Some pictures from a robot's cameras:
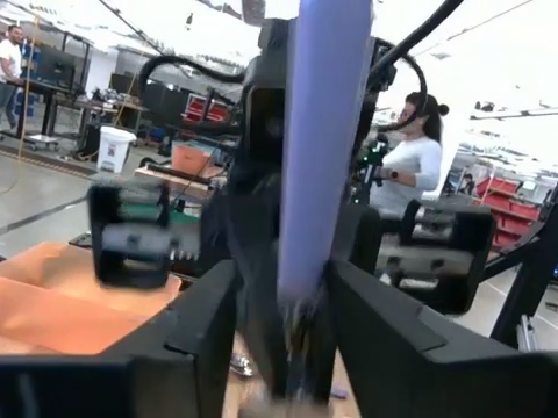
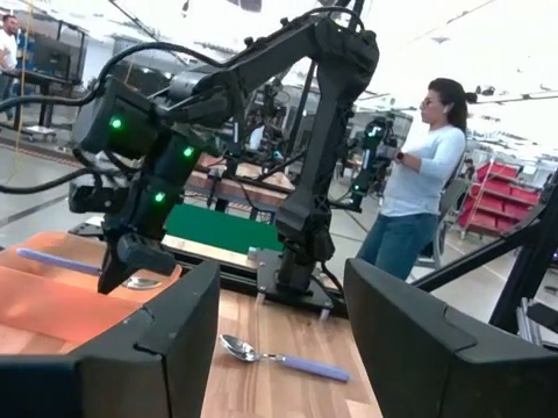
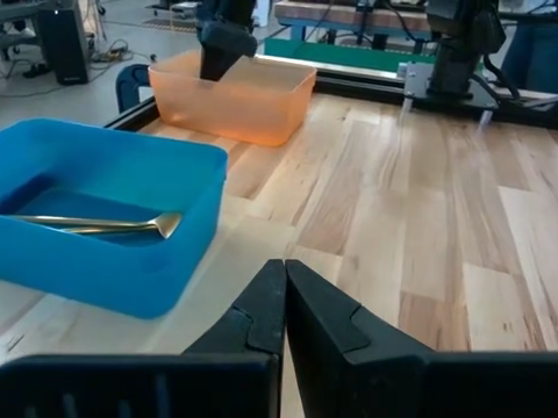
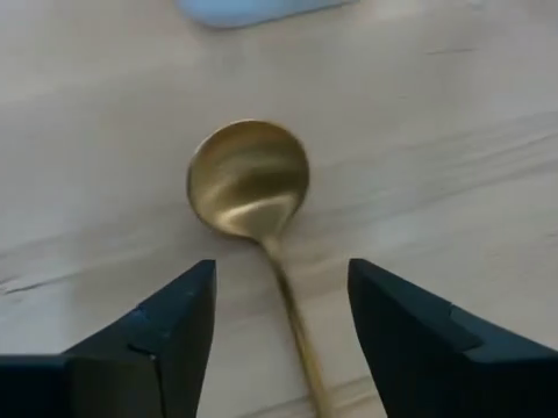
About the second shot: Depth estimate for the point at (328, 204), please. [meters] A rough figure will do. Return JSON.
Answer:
{"result_m": 0.6}
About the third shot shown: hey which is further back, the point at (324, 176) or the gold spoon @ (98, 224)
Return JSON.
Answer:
{"result": "point at (324, 176)"}
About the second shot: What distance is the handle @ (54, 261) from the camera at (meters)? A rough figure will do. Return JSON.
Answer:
{"result_m": 0.5}
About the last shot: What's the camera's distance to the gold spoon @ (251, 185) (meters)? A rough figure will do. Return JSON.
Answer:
{"result_m": 0.1}
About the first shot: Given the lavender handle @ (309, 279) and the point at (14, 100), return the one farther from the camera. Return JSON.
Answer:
{"result": "point at (14, 100)"}
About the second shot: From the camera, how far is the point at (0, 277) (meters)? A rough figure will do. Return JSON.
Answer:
{"result_m": 0.4}
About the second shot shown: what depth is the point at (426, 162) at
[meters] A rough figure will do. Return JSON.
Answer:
{"result_m": 2.1}
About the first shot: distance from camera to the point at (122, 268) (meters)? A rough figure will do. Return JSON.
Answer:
{"result_m": 0.2}
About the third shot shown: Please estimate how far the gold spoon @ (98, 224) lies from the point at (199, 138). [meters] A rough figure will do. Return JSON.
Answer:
{"result_m": 0.2}
